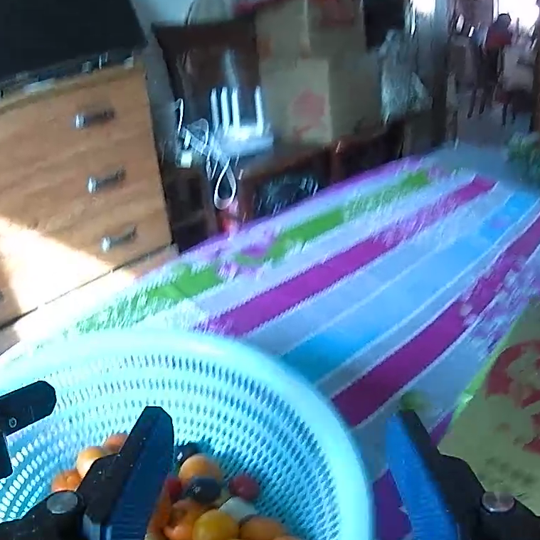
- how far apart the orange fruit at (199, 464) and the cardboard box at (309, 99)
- about 1462 mm
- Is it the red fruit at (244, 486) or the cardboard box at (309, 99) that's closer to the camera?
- the red fruit
